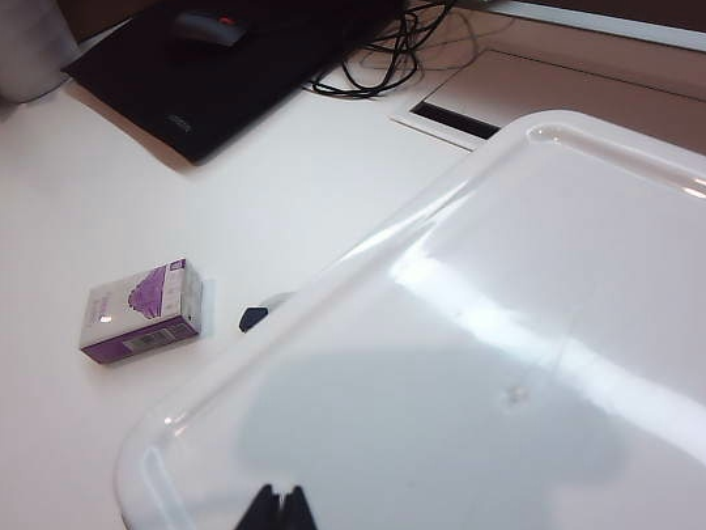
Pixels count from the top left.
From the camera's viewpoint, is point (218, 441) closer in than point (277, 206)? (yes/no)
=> Yes
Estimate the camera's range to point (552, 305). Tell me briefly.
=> 0.145 m from the camera.
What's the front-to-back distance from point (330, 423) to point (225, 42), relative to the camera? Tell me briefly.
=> 0.472 m farther.
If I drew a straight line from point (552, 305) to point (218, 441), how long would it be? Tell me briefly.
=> About 0.088 m.
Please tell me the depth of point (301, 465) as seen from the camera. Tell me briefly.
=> That's 0.136 m.
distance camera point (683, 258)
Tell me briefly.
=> Roughly 0.143 m from the viewpoint.
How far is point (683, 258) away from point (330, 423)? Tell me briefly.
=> About 0.092 m apart.
